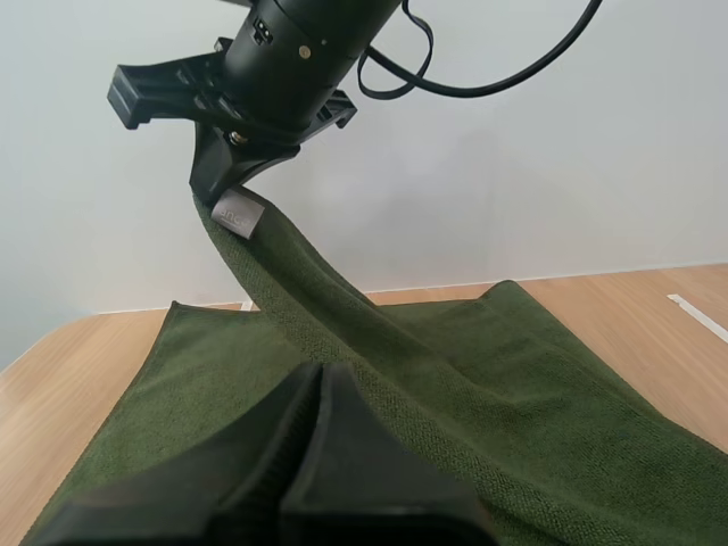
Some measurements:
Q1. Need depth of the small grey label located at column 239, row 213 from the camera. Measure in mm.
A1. Looks like 283 millimeters.

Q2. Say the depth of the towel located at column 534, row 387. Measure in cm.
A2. Roughly 33.6 centimeters.

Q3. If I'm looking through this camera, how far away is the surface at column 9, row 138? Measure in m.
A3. It's roughly 0.417 meters from the lens.

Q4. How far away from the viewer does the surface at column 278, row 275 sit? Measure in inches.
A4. Looks like 11.6 inches.

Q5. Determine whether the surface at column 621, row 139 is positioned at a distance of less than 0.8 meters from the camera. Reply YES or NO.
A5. YES

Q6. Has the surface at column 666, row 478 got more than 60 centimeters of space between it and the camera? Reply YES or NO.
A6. NO

